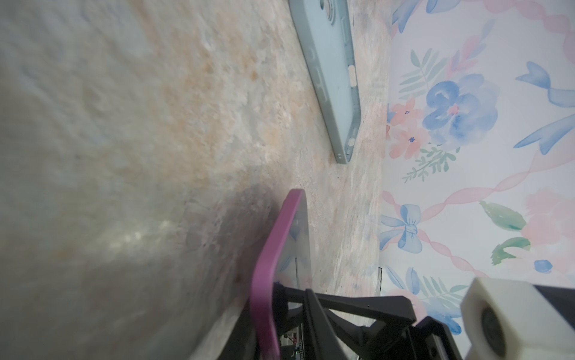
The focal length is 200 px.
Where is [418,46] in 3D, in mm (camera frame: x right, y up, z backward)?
(326, 308, -482)

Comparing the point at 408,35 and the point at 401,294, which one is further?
the point at 401,294

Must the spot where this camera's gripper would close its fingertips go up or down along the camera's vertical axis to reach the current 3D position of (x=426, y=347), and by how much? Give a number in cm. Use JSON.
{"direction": "down", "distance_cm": 6.1}

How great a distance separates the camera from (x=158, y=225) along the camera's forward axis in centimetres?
6.7

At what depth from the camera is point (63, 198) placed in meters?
0.048

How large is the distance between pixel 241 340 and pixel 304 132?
12.0cm

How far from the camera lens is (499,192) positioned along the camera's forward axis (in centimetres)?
46.3

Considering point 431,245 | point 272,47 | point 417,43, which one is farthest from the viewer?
point 431,245

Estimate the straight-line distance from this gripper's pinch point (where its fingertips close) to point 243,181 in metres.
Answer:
0.055

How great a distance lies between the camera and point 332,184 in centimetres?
20.6

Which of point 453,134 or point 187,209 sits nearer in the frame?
point 187,209

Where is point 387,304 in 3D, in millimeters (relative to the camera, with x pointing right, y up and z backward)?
(81, -86, -155)

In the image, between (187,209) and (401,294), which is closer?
(187,209)

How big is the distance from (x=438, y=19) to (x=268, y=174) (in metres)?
0.598

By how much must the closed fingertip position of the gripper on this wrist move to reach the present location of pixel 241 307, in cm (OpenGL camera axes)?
(-2.1, -0.8, -1.0)

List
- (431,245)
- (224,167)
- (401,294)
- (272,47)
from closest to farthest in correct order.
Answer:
(224,167), (272,47), (431,245), (401,294)

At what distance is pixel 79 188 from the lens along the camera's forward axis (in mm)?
50

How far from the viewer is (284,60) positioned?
119 mm

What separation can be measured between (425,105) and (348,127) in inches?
16.13

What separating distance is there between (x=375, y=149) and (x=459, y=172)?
27.6 centimetres

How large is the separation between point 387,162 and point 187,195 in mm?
612

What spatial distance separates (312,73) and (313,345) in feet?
0.477

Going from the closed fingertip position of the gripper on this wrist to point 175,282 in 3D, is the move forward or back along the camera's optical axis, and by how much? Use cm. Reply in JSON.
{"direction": "back", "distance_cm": 2.1}

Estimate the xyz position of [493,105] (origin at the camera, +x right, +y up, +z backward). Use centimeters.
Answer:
(45.9, 16.0, -43.6)

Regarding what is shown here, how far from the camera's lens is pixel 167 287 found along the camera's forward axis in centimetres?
7.1

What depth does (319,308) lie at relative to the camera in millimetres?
79

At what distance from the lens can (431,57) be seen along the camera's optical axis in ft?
1.552
